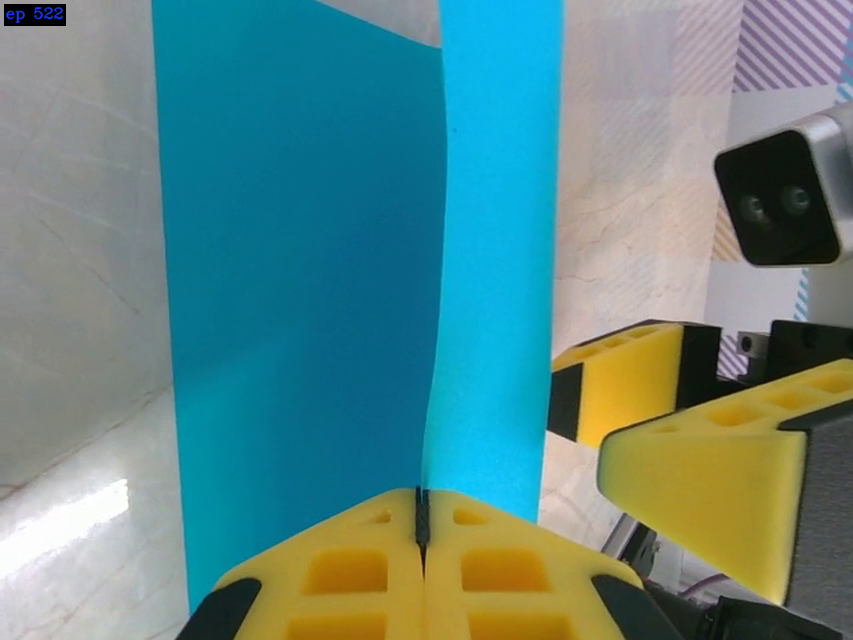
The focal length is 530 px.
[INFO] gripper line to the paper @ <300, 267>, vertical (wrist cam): up 2.9 cm
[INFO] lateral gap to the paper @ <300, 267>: left 2.9 cm
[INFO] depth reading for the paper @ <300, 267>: 12.5 cm
